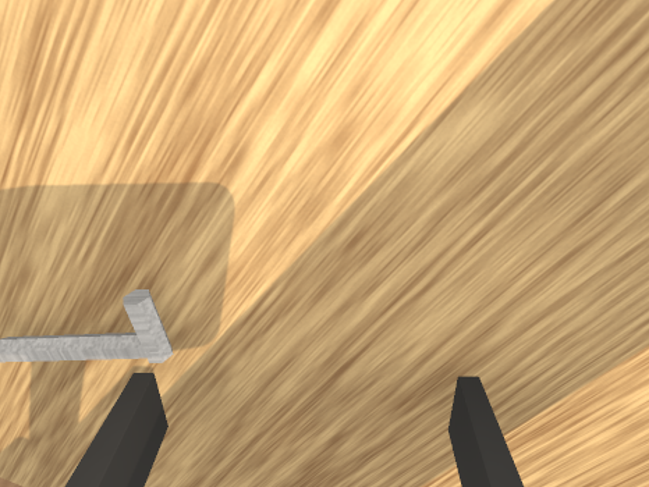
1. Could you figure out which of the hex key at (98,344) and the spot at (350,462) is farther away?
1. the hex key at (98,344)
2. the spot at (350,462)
2. the spot at (350,462)
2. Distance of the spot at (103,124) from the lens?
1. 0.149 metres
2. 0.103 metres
2. 0.103 metres
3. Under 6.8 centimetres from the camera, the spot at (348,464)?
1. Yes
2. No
2. No
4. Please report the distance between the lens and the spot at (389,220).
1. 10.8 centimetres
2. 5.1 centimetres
1. 10.8 centimetres
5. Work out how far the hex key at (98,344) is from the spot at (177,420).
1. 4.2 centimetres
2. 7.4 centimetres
1. 4.2 centimetres
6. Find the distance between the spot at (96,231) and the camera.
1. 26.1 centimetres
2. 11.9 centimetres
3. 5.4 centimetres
2. 11.9 centimetres
